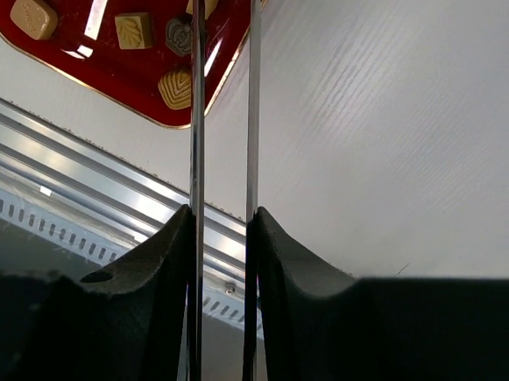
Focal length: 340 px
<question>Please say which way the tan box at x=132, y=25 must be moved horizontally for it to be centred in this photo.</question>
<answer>right</answer>
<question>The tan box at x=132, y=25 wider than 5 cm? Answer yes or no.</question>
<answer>no</answer>
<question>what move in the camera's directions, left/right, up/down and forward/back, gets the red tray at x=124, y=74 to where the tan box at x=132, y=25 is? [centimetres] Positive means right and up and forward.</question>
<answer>+1.5, +2.3, -3.2</answer>
